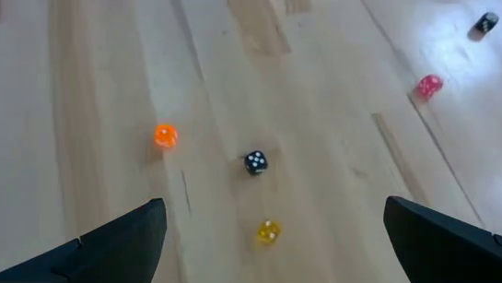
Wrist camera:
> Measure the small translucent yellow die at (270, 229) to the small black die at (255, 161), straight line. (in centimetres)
5.0 centimetres
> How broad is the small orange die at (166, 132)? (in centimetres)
1.7 centimetres
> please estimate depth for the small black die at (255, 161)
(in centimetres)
22.2 centimetres
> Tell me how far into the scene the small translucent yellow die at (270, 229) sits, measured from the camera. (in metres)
0.207 metres
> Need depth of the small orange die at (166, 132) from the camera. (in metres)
0.225 metres
